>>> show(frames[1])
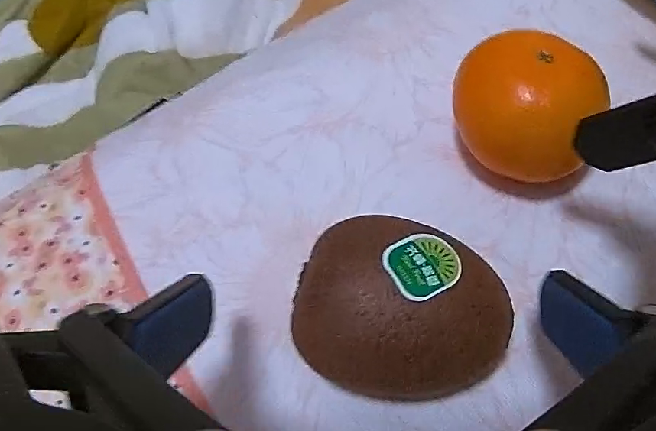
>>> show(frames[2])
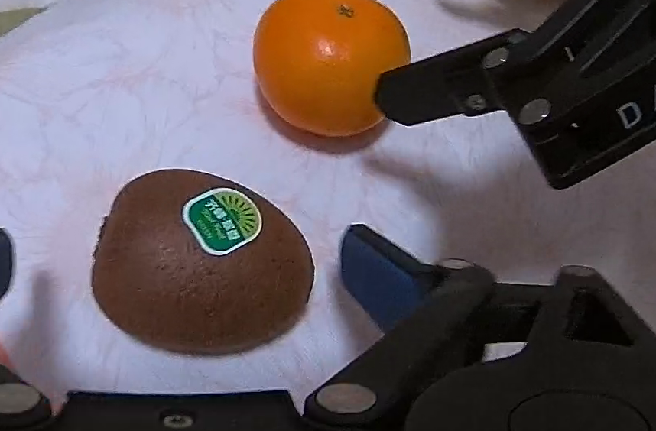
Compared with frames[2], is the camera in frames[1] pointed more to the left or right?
left
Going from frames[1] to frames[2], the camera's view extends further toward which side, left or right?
right
